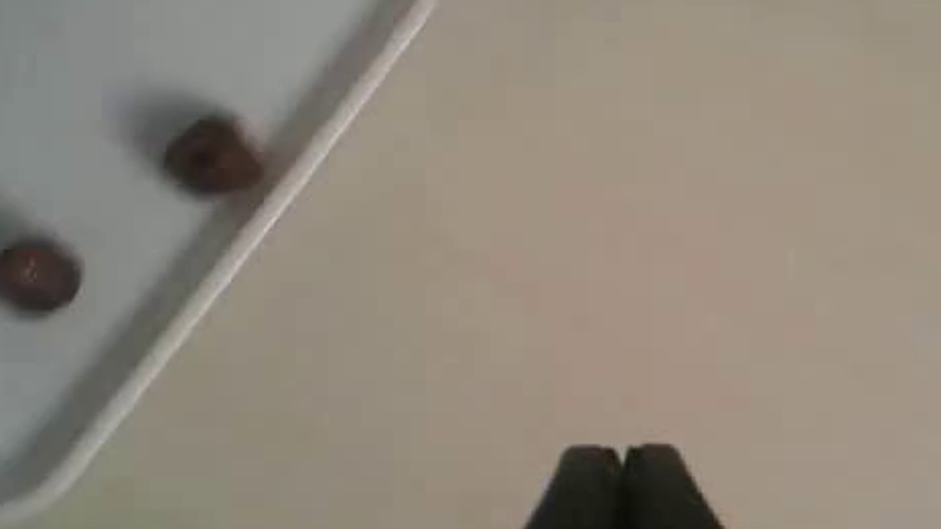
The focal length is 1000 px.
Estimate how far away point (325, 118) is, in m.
0.347
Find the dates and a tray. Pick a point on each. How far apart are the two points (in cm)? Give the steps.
Dates: at (211, 155), depth ≈ 32.4 cm
Tray: at (368, 47), depth ≈ 35.3 cm
Gap across the image ≈ 5.9 cm
Depth gap = 35.3 − 32.4 = 2.9 cm
Total distance = √(gap across the image² + depth gap²) = √(5.9² + 2.9²) = 6.6 cm
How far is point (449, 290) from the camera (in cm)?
34.1
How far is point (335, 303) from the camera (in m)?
0.336
